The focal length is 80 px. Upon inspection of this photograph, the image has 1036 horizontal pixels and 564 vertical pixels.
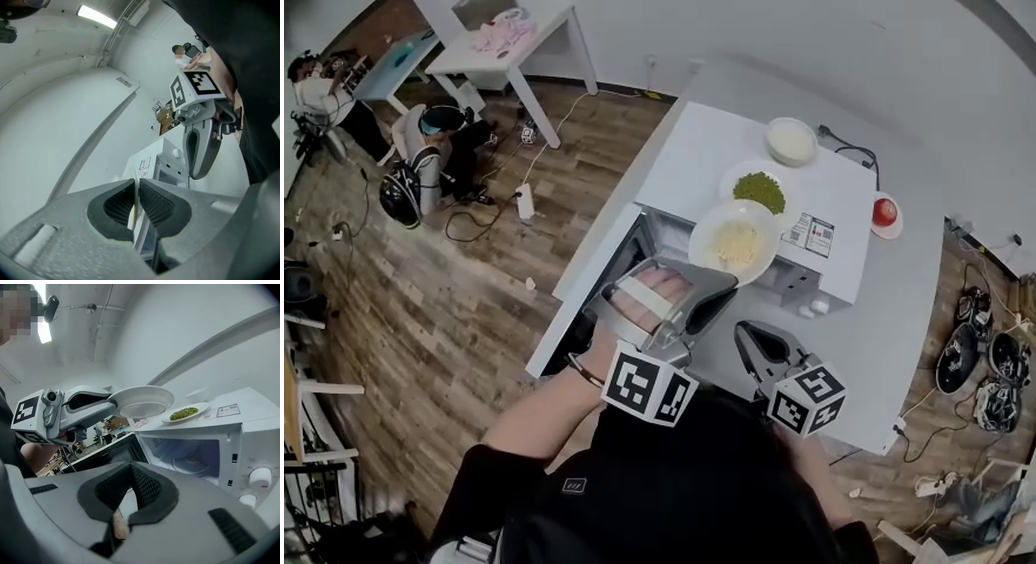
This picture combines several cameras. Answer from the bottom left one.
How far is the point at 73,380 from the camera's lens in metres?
1.72

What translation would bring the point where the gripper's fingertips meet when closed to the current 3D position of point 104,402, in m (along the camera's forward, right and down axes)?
(0.014, -0.041, -0.084)

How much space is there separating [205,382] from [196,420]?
3.833 ft

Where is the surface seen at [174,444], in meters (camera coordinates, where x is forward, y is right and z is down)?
(0.492, 0.216, 0.124)

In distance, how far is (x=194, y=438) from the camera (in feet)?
0.53

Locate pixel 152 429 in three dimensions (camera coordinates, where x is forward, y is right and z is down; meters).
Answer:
(0.285, 0.043, 0.018)

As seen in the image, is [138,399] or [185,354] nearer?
[138,399]

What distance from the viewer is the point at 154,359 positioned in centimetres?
114.1

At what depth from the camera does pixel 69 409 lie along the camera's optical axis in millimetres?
113

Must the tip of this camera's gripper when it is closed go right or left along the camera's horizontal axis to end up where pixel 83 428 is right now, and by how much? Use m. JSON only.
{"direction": "left", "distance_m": 0.090}

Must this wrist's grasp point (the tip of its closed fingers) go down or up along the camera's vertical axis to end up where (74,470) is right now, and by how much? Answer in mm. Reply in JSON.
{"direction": "down", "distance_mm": 139}

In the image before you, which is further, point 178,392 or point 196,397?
point 178,392

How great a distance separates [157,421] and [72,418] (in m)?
0.31

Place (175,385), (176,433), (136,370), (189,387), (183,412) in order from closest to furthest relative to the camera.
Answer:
(176,433) → (183,412) → (189,387) → (175,385) → (136,370)

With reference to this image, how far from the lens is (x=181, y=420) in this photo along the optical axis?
0.631 feet

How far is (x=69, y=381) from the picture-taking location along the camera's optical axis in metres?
1.65

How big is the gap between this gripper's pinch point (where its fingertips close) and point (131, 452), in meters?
0.27

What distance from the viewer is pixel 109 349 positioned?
1.77 meters

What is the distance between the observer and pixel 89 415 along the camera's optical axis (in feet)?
0.37

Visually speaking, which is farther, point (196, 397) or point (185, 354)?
point (185, 354)

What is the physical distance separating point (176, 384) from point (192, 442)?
45.01 inches

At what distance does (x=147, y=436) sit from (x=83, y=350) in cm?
298.8

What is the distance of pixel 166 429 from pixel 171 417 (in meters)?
0.07

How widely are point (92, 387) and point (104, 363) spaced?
305.2 centimetres

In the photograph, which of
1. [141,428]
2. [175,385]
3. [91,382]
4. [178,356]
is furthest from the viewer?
[91,382]

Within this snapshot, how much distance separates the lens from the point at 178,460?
1.160 feet

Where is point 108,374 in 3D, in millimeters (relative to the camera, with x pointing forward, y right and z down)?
(2286, -970, -1608)
